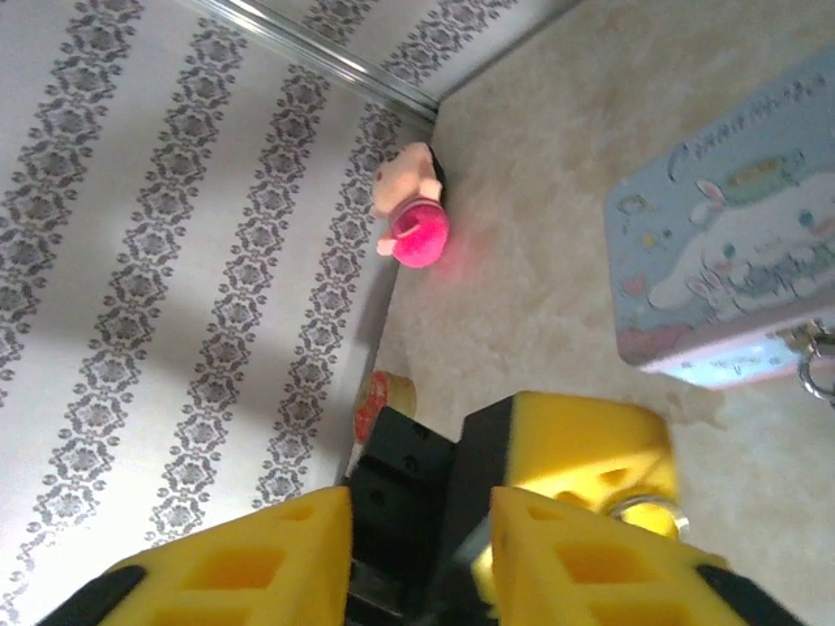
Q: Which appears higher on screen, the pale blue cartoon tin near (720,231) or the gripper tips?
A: the pale blue cartoon tin near (720,231)
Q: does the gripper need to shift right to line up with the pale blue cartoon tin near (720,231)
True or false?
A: true
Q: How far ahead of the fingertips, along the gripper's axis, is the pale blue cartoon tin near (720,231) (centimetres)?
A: about 18 cm
